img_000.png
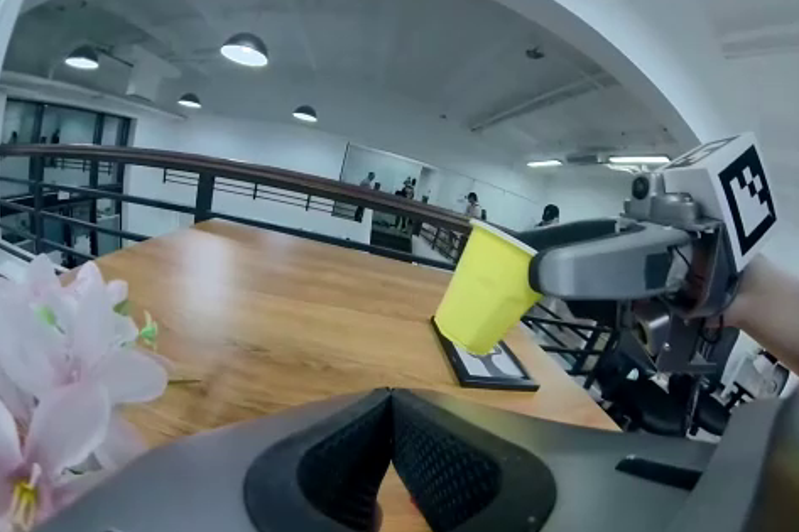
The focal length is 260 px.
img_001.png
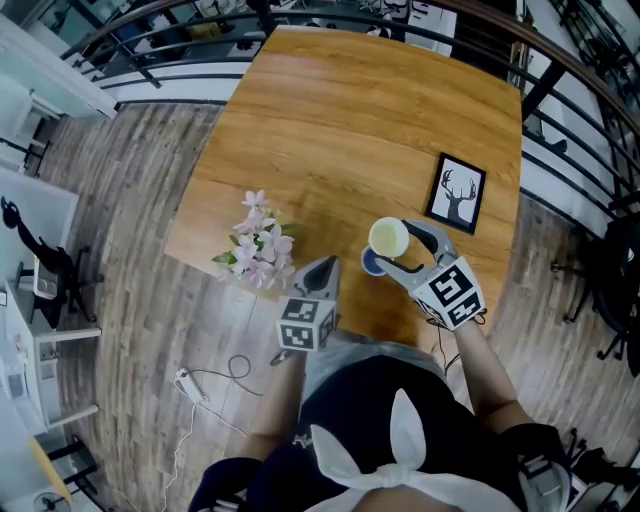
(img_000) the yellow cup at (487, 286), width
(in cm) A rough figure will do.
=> 5 centimetres
